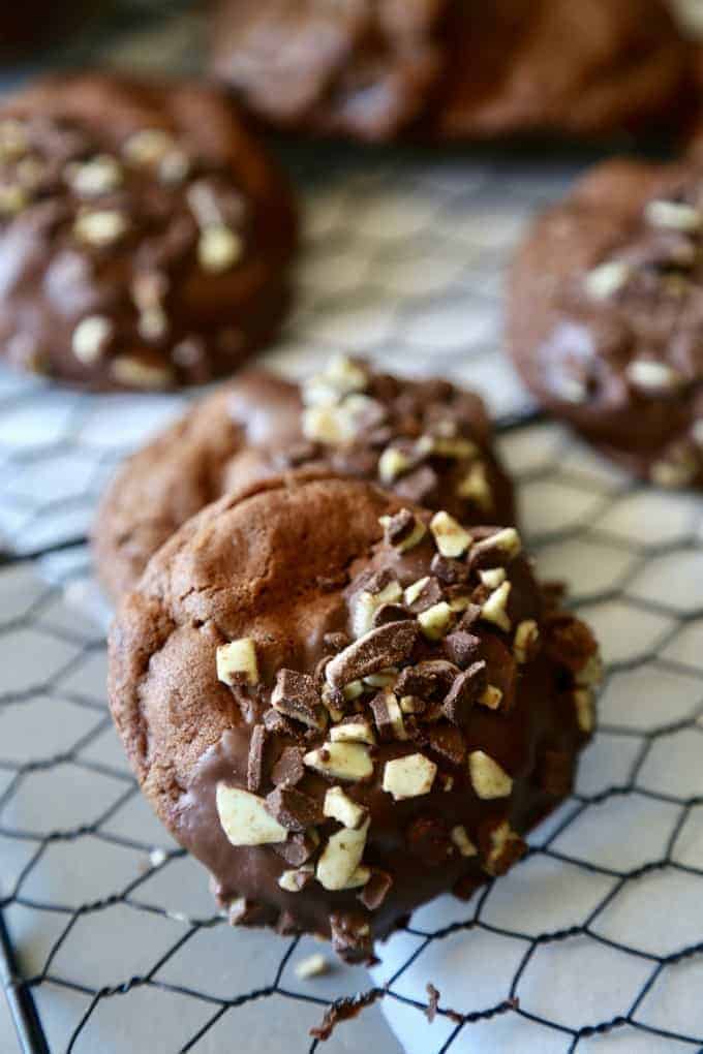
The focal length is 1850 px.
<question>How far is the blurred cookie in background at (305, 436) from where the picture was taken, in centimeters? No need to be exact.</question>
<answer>30</answer>
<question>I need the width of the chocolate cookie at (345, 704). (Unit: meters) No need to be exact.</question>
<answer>0.07</answer>
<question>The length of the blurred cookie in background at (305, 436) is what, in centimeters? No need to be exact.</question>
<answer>6</answer>
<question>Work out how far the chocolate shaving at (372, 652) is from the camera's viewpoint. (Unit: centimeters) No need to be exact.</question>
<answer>25</answer>
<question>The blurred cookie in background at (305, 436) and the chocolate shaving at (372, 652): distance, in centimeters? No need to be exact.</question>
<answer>6</answer>
